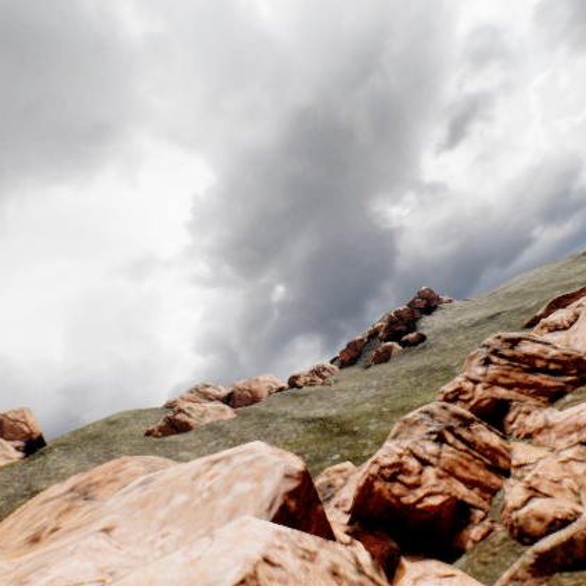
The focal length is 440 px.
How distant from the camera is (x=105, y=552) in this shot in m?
14.0

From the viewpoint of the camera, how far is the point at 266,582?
323 inches

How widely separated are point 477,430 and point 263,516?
28.5 meters

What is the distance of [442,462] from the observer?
108 feet

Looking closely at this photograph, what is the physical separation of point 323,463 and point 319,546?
45.7m

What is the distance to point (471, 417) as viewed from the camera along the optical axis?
3880cm

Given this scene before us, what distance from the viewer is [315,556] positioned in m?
10.0

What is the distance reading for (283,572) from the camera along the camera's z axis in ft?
28.8

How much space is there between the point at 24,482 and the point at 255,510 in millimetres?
78846

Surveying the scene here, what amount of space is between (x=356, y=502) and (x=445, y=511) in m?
6.31

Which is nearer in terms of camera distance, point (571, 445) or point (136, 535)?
point (136, 535)

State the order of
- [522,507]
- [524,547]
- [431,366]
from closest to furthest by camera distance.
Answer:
1. [524,547]
2. [522,507]
3. [431,366]

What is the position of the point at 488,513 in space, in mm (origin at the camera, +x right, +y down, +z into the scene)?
(13892, 15638, 30119)

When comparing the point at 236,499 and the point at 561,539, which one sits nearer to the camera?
the point at 236,499

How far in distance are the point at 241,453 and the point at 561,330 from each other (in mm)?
54820

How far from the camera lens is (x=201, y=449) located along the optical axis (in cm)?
7420

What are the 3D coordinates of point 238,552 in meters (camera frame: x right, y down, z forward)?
(-1.05, 5.31, 9.05)

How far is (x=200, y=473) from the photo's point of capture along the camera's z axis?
16927mm

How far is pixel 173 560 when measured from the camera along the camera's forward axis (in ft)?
30.2

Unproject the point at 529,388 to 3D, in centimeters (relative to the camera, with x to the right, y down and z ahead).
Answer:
(2394, 974, 4275)

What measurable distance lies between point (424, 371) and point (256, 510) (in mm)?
63774

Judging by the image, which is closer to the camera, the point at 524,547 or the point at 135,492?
the point at 135,492

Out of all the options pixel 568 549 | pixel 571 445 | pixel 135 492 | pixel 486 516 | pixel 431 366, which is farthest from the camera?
pixel 431 366
